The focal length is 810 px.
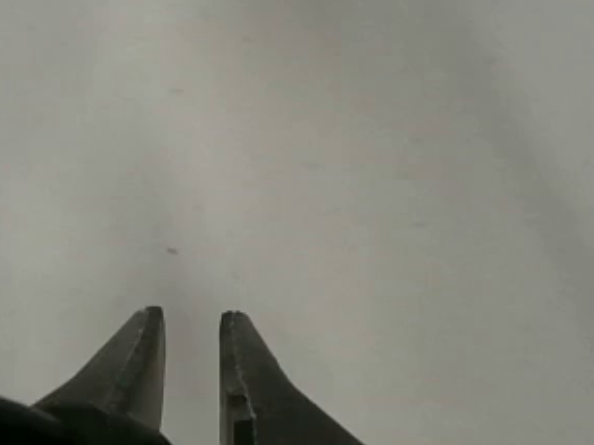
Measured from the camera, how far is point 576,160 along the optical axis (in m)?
0.355

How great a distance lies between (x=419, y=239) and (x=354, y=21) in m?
0.122

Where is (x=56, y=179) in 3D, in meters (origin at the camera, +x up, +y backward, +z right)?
(0.022, -0.397, -0.120)

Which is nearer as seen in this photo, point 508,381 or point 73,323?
point 508,381

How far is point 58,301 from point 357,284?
137mm

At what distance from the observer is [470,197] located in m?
0.355

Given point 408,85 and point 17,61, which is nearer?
point 408,85

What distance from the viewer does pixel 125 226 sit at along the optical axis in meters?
0.379

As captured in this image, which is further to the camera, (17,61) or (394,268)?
(17,61)

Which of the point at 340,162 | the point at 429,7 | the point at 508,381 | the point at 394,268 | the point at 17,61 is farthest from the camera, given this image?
the point at 17,61

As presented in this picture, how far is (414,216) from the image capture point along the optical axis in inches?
14.02

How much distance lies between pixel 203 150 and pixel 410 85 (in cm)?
10.2

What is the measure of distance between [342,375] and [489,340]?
0.060 meters

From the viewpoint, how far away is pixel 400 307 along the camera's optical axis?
34.0 centimetres

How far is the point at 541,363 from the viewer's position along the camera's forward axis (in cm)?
32.0

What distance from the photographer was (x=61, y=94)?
0.420 meters

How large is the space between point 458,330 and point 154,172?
0.526 feet

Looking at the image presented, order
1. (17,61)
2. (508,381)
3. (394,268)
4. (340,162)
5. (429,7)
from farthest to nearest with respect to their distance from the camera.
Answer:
(17,61), (429,7), (340,162), (394,268), (508,381)

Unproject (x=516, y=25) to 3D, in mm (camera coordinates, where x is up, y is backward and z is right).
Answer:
(91, -389, 101)

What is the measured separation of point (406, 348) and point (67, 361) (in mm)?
149

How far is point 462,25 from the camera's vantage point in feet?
1.295

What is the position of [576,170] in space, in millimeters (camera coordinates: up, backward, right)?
(22, -353, 117)

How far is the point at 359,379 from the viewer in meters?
0.329
